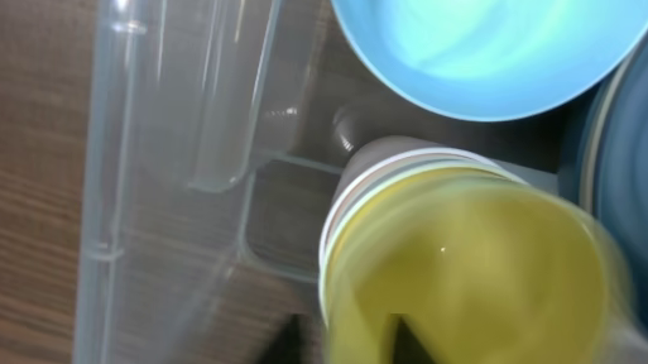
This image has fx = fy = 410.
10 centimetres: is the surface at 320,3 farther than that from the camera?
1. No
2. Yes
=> 2
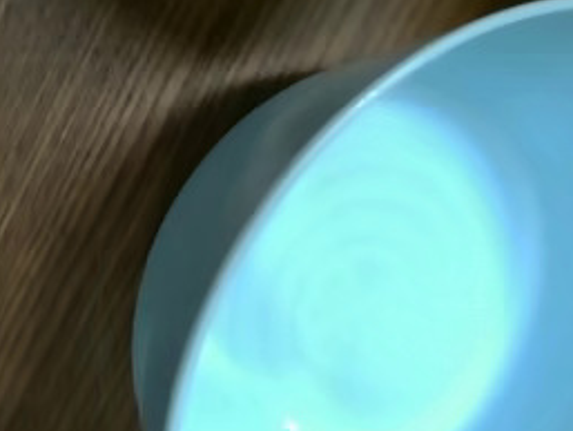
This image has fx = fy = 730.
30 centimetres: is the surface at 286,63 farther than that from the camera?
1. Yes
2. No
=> 2
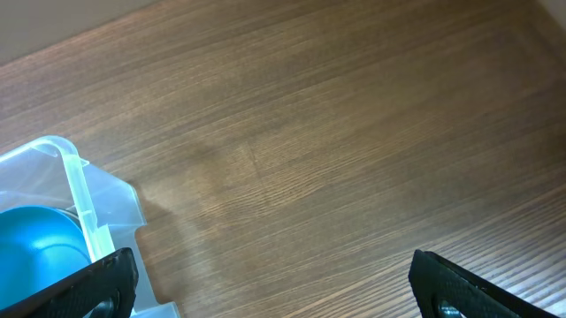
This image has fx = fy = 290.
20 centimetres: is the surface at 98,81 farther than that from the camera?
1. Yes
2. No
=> 1
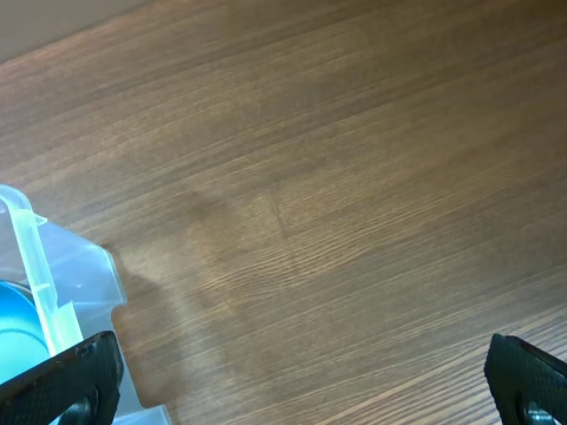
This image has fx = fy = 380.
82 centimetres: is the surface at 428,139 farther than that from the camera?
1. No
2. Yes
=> 1
